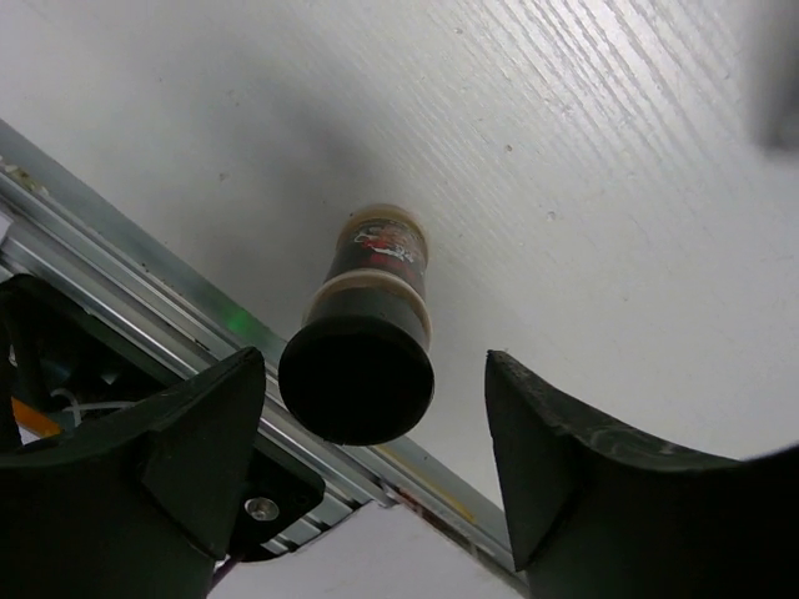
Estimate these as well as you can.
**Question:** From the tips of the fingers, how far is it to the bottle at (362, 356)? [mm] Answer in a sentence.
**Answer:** The bottle at (362, 356) sits 28 millimetres from the gripper's fingertips.

